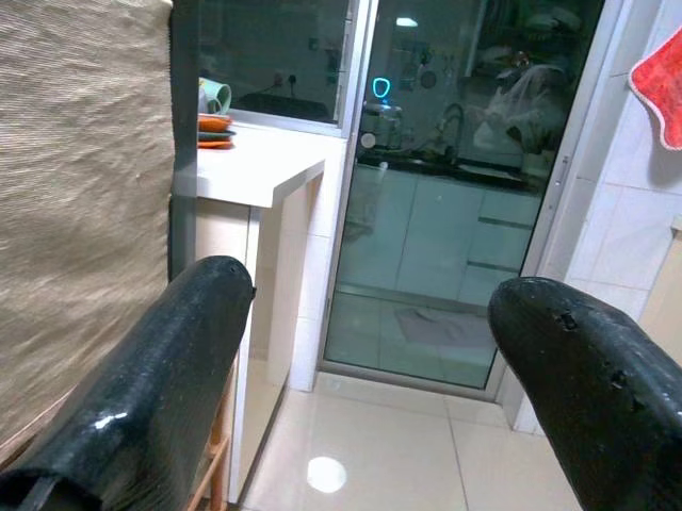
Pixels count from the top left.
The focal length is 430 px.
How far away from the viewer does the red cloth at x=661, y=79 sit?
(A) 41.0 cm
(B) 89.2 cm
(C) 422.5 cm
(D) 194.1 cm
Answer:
(B)
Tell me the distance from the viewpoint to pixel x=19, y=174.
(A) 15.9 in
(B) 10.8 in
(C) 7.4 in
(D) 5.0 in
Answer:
(B)
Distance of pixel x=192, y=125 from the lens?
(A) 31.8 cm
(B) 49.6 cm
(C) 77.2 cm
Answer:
(B)
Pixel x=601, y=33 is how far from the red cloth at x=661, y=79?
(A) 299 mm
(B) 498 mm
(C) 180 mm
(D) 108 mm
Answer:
(C)
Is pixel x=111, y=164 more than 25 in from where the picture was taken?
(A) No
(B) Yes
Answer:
(A)
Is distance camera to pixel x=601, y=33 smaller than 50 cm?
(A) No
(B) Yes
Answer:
(A)
